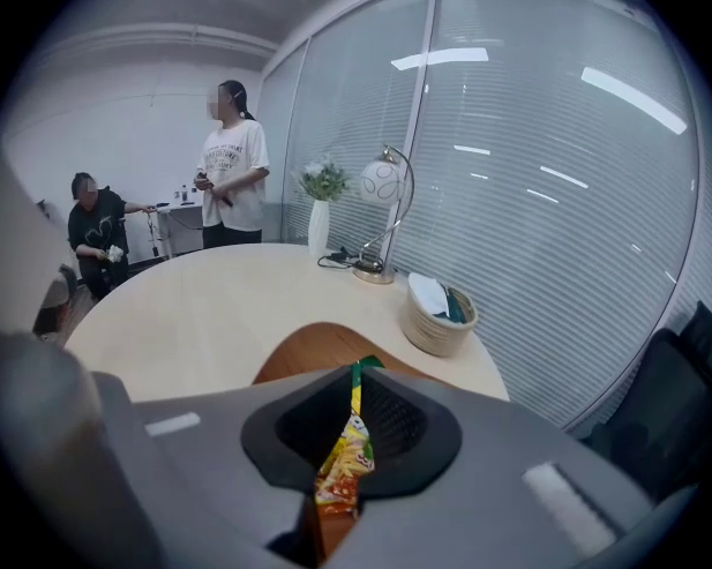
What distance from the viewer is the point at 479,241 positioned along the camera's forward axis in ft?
1.608

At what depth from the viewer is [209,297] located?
0.339 metres

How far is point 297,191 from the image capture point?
3.810ft

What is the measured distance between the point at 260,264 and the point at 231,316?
26.4 cm

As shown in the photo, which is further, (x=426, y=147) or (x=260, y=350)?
(x=426, y=147)

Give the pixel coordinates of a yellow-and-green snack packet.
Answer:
(344,453)

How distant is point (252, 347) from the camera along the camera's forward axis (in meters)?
0.259

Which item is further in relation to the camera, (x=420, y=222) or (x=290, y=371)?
(x=420, y=222)

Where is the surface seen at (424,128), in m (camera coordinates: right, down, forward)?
(0.251, -0.578, 0.491)

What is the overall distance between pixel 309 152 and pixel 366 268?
959 mm

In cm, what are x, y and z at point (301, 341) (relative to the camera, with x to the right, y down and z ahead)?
(-6.4, 6.7, 19.6)

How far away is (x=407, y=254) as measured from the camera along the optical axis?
688 millimetres

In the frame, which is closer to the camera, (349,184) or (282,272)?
(282,272)

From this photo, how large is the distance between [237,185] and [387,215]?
85.7 cm

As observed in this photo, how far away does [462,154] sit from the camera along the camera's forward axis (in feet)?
1.449

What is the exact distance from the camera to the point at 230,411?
4.6cm

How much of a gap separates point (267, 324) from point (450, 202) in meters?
0.646

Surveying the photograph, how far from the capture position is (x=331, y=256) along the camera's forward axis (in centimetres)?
65.9
